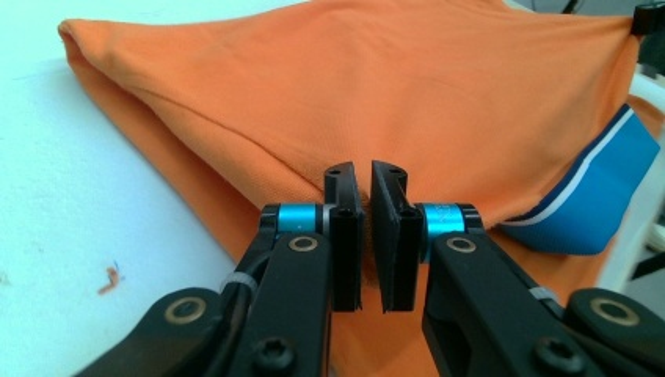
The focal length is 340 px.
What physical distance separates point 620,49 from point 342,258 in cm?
35.9

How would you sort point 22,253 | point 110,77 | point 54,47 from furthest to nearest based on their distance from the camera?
point 54,47, point 110,77, point 22,253

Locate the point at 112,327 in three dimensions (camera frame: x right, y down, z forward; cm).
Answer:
(-8.3, 5.2, 12.7)

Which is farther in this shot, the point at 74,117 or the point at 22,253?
the point at 74,117

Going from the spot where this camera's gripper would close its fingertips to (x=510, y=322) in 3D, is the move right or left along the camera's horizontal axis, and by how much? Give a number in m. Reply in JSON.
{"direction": "right", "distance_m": 0.018}

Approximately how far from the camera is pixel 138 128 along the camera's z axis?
0.615 ft

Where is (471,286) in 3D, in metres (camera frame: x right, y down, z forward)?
(0.025, 0.018, 0.061)

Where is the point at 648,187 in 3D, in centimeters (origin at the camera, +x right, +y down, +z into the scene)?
(24.3, -0.1, 26.0)

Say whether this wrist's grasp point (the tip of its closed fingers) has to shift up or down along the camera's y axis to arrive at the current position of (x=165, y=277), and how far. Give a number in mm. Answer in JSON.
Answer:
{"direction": "down", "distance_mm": 30}

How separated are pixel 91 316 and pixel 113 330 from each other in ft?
0.03

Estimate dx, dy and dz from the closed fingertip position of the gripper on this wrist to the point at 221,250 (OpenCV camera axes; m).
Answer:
(-0.061, 0.021, 0.043)

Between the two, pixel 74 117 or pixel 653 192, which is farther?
pixel 653 192

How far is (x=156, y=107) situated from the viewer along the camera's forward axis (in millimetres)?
177

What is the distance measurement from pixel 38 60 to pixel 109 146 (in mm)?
95

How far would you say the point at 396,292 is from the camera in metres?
0.09

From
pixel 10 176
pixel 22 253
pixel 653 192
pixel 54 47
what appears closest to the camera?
pixel 22 253

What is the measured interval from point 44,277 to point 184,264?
0.169 ft

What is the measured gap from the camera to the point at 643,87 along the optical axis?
0.41 m

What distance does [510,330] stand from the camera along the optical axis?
0.05m

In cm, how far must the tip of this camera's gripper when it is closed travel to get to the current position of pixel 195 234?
8.8

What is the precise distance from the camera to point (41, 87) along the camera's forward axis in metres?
0.20

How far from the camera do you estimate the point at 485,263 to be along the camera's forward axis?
0.07m

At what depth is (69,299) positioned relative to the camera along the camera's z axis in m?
0.13

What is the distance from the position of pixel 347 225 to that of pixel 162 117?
0.456 feet

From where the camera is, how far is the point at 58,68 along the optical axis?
214 mm

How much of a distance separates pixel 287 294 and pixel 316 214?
0.03 metres

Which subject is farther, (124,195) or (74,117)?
(74,117)
